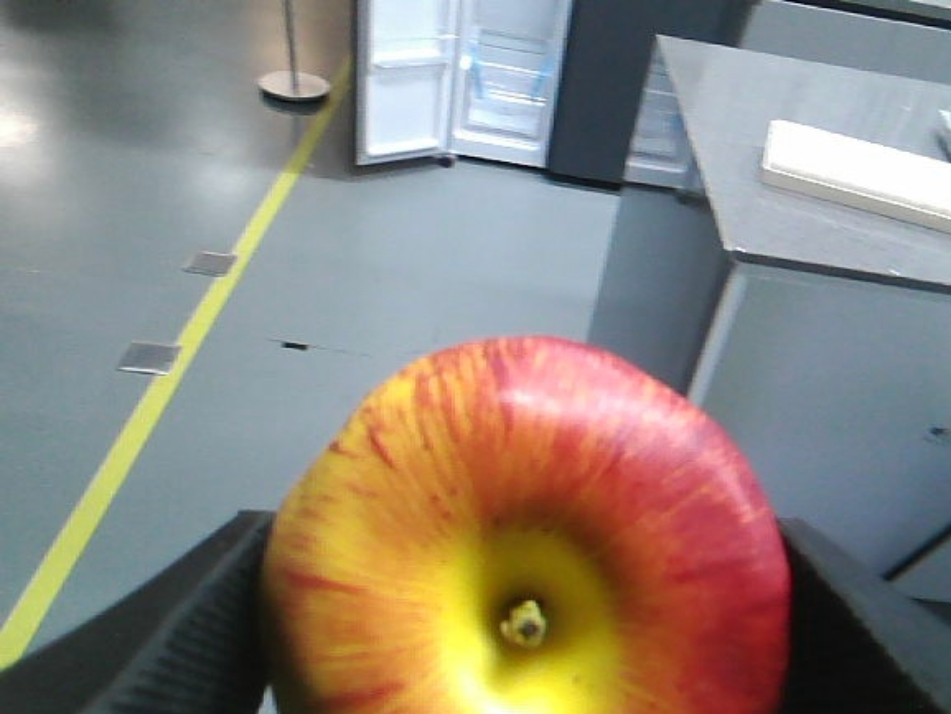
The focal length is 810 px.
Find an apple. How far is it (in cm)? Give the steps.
Position in the image: (524, 584)
Edge pixels: (264, 563), (785, 563)
Size in pixels = 785 - 264 = 521 px
True size: about 6.4 cm
Distance from the camera = focal length * true size / size in pixels = 810 * 6.4 / 521 = 10.0 cm
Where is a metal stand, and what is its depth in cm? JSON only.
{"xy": [290, 86], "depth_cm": 337.2}
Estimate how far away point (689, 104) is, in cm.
125.5
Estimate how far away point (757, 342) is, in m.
1.041
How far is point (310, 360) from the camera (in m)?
2.087
